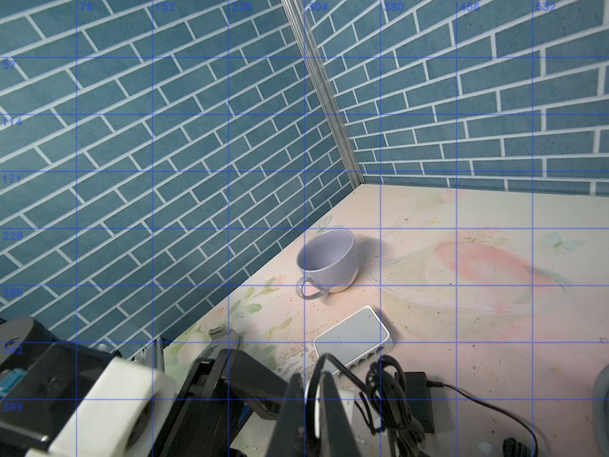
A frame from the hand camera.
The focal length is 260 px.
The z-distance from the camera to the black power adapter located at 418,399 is 27.3 cm.
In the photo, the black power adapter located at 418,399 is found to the right of the gripper.
